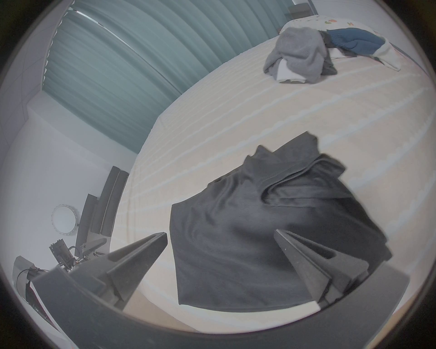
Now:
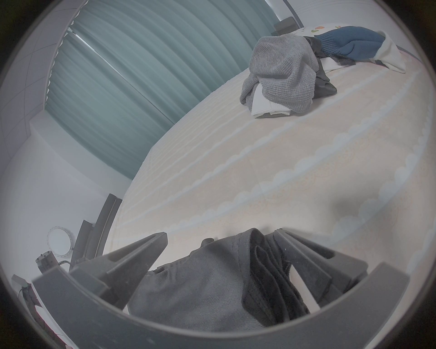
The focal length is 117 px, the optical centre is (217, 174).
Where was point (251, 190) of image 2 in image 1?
[284, 119]
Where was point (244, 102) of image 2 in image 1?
[266, 71]
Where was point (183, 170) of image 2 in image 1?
[217, 119]
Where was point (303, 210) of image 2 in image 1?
[317, 125]
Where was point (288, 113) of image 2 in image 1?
[303, 81]
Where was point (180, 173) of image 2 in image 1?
[214, 121]
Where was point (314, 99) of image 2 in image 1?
[321, 75]
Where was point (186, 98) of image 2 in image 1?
[195, 69]
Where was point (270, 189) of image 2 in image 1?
[297, 118]
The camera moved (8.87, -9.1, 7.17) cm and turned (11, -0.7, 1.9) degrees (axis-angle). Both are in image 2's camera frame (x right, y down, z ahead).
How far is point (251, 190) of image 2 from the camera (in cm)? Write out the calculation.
Match in image 1: (284, 119)
Lens distortion: too large to triangulate
Estimated depth ≈ 14.2 cm
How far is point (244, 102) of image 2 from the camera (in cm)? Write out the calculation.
Match in image 1: (266, 71)
Lens distortion: too large to triangulate
Estimated depth ≈ 29.5 cm
